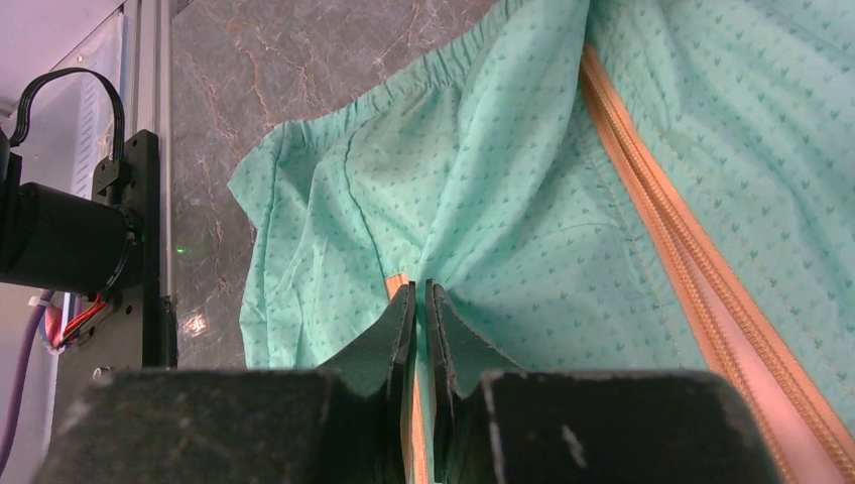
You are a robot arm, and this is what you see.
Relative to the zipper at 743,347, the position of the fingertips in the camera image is higher.
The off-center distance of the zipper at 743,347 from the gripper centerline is 9.4 centimetres to the right.
